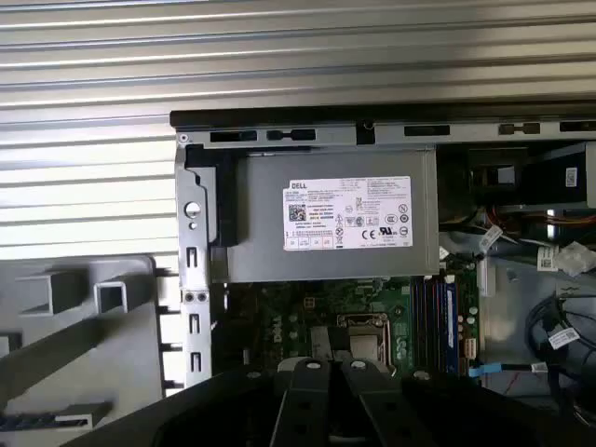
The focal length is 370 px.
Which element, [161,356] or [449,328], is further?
[161,356]

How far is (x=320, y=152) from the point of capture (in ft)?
0.731

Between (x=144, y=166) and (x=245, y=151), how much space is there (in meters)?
0.205

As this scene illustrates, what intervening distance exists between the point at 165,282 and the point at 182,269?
189mm

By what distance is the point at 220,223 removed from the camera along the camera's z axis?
0.212 m

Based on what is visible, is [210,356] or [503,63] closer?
[210,356]

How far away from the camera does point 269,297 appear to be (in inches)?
14.54

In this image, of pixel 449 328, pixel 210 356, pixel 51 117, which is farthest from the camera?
pixel 51 117

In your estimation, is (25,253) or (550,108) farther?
(25,253)

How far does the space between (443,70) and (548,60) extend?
0.108m

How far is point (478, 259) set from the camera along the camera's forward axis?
372mm

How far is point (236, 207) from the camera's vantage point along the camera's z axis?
0.725ft

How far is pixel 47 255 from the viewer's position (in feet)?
1.248

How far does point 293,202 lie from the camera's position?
224mm

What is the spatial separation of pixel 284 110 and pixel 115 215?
0.828 feet

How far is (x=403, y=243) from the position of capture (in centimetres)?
22.5

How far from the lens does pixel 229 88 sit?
373mm

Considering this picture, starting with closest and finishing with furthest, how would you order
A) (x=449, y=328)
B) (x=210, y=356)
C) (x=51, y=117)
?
1. (x=210, y=356)
2. (x=449, y=328)
3. (x=51, y=117)

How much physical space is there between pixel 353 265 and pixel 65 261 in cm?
31.4

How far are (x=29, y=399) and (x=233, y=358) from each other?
293 millimetres

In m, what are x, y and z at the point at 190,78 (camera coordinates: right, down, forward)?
(-0.110, -0.152, 0.373)

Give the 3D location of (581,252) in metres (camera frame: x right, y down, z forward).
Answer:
(0.193, 0.017, 0.248)

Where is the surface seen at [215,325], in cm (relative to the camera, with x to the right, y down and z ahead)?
(-4.9, 5.8, 21.8)
